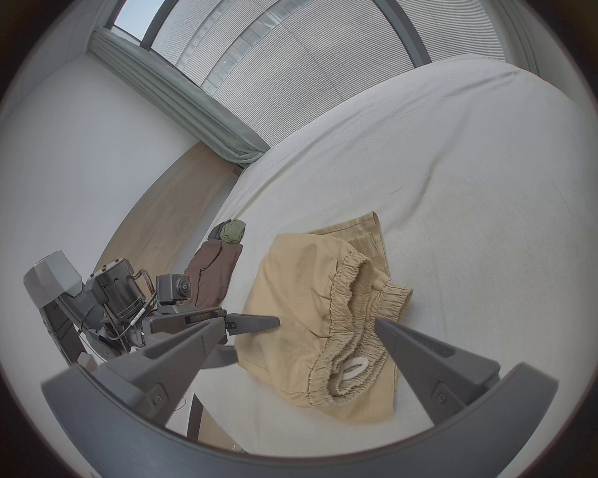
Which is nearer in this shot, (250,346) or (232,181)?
(250,346)

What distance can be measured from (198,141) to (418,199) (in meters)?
1.551

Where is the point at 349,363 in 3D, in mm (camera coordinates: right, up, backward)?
(52, -124, -133)

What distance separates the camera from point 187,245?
2.941 feet

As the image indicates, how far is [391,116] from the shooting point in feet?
1.171

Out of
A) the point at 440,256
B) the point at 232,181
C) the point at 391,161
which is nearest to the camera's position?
the point at 440,256

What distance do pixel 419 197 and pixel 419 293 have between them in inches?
5.52

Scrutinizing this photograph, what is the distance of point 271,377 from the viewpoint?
0.140 m

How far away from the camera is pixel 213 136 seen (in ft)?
3.433

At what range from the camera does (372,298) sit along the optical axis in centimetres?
15.9

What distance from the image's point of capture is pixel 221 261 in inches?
19.40

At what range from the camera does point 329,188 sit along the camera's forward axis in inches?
13.99

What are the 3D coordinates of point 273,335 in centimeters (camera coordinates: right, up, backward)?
(-2.9, -11.2, -17.3)

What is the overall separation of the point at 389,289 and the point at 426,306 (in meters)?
0.045

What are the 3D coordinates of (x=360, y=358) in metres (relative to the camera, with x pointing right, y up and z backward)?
(0.062, -0.119, -0.132)

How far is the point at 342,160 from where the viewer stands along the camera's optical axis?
388 millimetres

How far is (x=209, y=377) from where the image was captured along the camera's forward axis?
0.266 meters

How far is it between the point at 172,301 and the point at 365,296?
8.14 inches

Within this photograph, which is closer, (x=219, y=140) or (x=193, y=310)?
(x=193, y=310)

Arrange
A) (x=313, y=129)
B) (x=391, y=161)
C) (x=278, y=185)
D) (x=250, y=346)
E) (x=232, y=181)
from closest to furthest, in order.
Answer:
(x=250, y=346), (x=391, y=161), (x=278, y=185), (x=313, y=129), (x=232, y=181)

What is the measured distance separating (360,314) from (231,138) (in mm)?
1417

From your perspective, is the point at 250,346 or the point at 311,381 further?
the point at 250,346

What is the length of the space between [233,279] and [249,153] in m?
1.150
